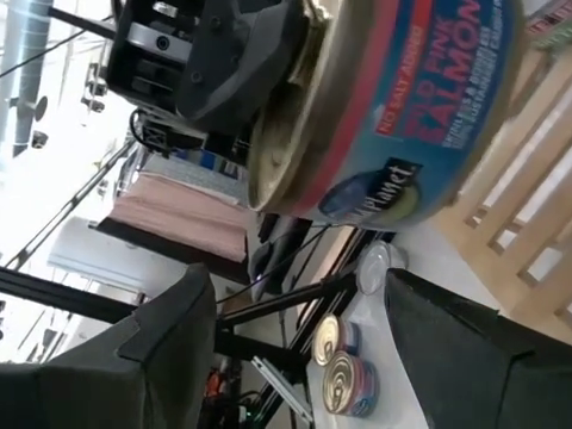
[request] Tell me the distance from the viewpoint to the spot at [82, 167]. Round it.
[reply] Around 453 centimeters
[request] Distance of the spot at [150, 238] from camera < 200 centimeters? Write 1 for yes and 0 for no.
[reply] 0
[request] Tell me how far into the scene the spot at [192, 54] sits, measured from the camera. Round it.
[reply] Around 16 centimeters
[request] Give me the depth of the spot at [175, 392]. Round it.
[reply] Around 7 centimeters
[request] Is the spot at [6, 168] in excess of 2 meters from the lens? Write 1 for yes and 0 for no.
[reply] 1
